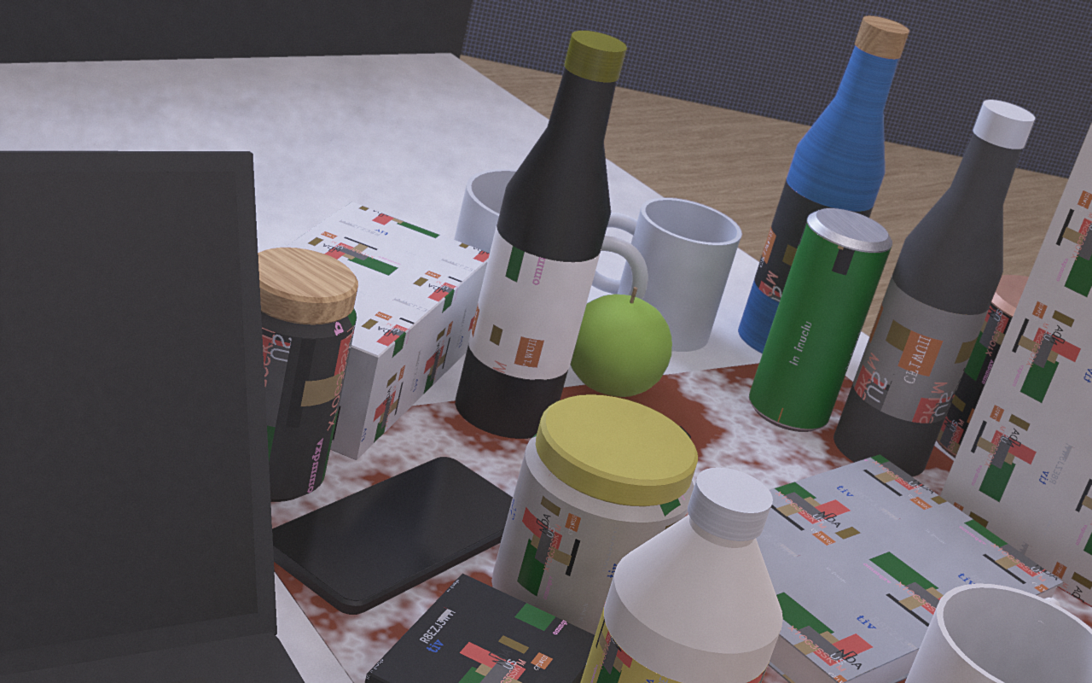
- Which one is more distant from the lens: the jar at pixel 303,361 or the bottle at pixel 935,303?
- The bottle
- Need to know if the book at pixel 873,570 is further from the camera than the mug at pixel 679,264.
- No
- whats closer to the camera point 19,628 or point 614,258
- Point 19,628
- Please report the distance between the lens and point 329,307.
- 80 centimetres
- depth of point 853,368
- 115 centimetres
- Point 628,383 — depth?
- 101 centimetres
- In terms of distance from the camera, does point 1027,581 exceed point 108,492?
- Yes
